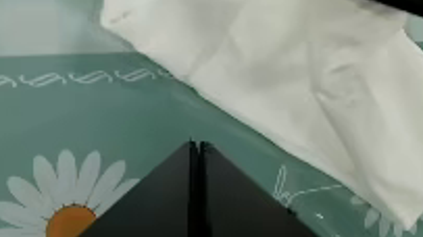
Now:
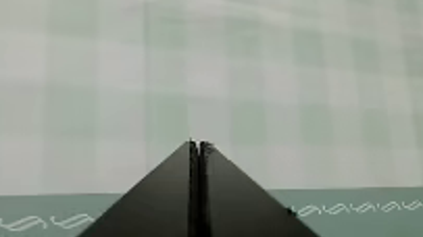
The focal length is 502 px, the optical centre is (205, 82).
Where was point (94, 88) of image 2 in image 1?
out of view
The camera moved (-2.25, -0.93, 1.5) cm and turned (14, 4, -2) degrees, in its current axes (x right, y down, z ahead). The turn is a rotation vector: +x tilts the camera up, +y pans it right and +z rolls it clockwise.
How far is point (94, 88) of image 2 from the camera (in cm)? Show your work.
Match in image 1: out of view, so can't triangulate
Depth by eye ≈ 38.3 cm
